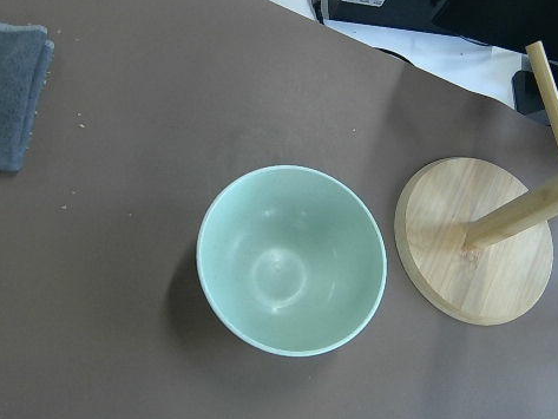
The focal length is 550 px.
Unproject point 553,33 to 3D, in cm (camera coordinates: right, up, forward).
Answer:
(25.6, 16.4, 49.7)

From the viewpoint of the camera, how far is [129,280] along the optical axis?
0.400 meters

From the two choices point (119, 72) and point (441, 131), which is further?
point (441, 131)

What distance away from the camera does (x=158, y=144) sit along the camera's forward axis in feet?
1.442

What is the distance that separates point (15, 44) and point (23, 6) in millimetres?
47

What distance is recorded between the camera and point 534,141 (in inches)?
20.83

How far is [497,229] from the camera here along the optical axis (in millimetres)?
425

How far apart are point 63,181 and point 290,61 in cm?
22.1

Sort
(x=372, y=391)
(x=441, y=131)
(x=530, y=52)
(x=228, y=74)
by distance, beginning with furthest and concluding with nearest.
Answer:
(x=441, y=131) > (x=228, y=74) > (x=372, y=391) > (x=530, y=52)

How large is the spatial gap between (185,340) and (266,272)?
0.248 ft

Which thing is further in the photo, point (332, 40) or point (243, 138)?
point (332, 40)

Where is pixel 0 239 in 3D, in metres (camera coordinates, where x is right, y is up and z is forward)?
(-0.194, -0.021, 0.390)

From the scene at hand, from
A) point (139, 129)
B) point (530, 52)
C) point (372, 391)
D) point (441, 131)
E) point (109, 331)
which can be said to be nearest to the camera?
point (530, 52)

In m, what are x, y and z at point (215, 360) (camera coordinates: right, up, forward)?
(-0.045, -0.108, 0.395)

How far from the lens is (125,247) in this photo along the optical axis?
0.407 meters

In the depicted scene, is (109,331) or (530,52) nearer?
(530,52)

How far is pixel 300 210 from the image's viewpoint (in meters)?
0.415

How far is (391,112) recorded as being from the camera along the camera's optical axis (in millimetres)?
501

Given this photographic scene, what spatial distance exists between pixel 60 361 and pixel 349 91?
32.3 cm

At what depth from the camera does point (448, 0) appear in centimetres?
48.0

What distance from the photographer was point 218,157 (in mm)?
448

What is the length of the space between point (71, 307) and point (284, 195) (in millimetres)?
169

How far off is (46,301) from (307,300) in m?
0.183
